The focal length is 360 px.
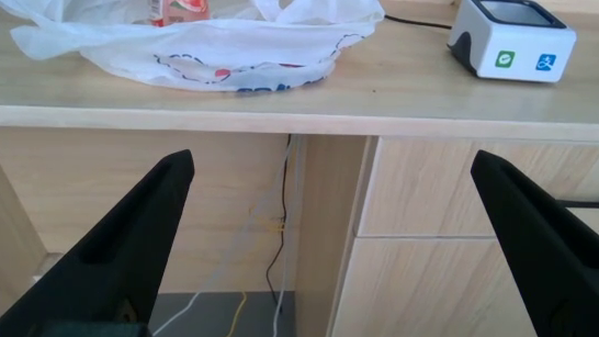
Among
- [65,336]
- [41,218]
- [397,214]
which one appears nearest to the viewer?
[65,336]

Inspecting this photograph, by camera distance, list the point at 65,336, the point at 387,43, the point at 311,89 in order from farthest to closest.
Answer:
the point at 387,43 > the point at 311,89 > the point at 65,336

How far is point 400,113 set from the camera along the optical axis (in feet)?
1.024

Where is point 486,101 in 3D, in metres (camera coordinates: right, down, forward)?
(0.182, -0.065, 0.346)

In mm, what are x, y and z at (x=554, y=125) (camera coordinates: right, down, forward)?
(229, -38, 316)

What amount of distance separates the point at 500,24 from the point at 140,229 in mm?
403

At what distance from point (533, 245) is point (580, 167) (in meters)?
0.342

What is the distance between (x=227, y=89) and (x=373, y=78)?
15.3cm

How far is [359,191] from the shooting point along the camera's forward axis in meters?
0.367

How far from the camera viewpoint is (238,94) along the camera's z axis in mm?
322

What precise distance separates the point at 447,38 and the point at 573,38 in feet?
0.556

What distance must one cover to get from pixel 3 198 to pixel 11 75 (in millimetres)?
724

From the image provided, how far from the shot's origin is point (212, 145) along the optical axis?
0.853 meters

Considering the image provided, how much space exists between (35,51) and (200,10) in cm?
17.4

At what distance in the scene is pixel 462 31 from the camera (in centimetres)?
42.2

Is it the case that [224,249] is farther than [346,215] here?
Yes

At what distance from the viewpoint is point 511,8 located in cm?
41.6

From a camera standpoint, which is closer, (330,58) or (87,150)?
(330,58)

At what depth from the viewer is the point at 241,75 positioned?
31.9 cm

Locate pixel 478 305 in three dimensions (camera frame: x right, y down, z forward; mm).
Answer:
(249, 191, 489)

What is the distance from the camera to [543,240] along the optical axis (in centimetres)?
9.0

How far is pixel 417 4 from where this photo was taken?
27.37 inches

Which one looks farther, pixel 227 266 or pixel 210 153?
pixel 227 266
